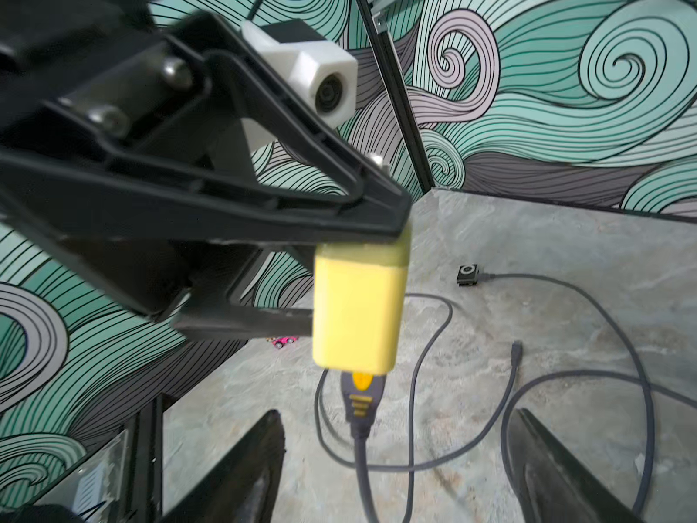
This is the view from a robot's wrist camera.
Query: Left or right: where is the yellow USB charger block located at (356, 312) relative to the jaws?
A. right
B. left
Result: B
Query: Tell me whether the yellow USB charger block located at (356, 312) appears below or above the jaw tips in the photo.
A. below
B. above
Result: B
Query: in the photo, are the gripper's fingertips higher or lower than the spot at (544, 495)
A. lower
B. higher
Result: B
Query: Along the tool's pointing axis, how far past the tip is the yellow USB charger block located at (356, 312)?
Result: 0.8 centimetres
